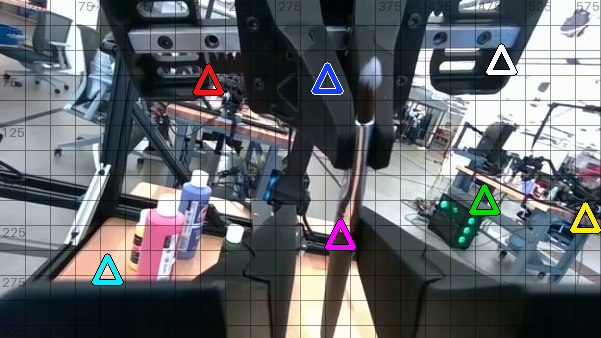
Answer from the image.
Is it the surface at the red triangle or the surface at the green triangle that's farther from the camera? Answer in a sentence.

Comparing the surface at the red triangle with the surface at the green triangle, the object at greater depth is the surface at the green triangle.

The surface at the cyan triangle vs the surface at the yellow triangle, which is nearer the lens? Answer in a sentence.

Of the two, the surface at the cyan triangle and the surface at the yellow triangle, the one nearest the camera is the surface at the cyan triangle.

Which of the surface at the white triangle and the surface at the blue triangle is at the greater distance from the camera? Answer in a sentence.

Between the surface at the blue triangle and the surface at the white triangle, the one that lies farther from the camera is the surface at the white triangle.

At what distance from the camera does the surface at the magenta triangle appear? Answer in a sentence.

As far as I can tell, the surface at the magenta triangle is 3.9 inches from the camera.

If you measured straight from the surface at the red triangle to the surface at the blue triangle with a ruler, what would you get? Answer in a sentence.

The surface at the red triangle and the surface at the blue triangle sit about 3.5 inches from each other.

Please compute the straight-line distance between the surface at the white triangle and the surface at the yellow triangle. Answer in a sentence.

The segment joining the surface at the white triangle and the surface at the yellow triangle has a length of 149.5 inches.

